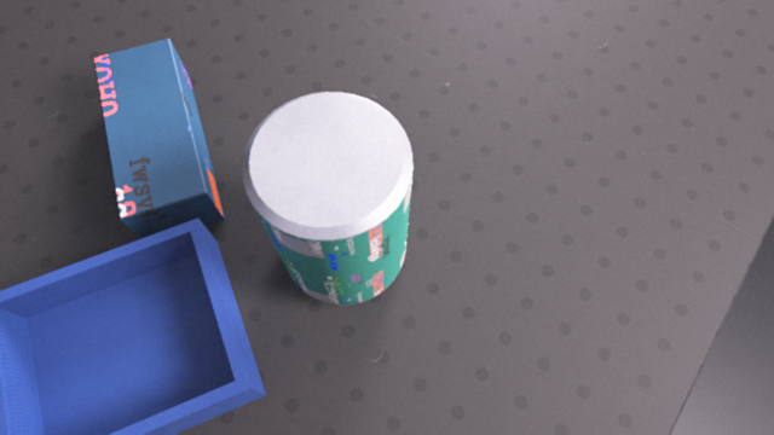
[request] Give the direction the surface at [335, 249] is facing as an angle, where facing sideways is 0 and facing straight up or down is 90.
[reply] 0°
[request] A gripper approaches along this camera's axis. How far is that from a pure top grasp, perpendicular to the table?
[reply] 24°
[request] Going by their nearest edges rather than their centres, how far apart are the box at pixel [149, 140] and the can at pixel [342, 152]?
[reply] 1.6 in
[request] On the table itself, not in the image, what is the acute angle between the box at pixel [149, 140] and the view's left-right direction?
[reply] 70°
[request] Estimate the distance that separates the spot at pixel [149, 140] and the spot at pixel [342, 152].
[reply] 5.9 in
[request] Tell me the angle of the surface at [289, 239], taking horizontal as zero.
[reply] 90°
